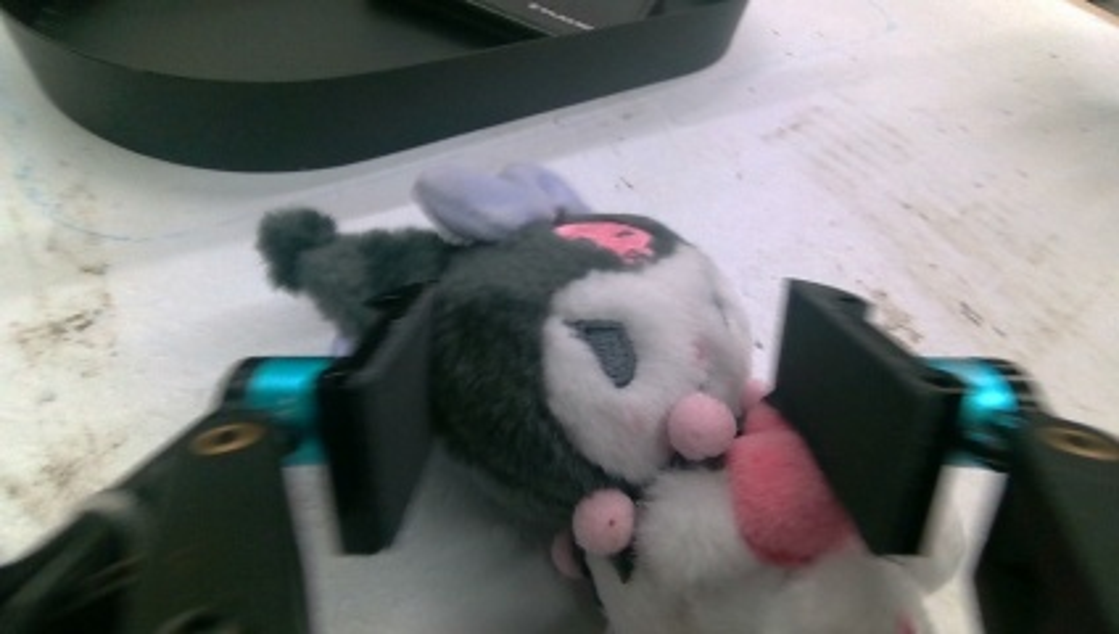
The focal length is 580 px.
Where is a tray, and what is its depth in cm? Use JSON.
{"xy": [246, 85], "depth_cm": 15.0}
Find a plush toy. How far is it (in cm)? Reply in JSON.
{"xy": [608, 421], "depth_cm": 8.8}
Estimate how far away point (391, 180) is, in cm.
18.0
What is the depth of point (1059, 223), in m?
0.23
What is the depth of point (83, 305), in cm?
13.7
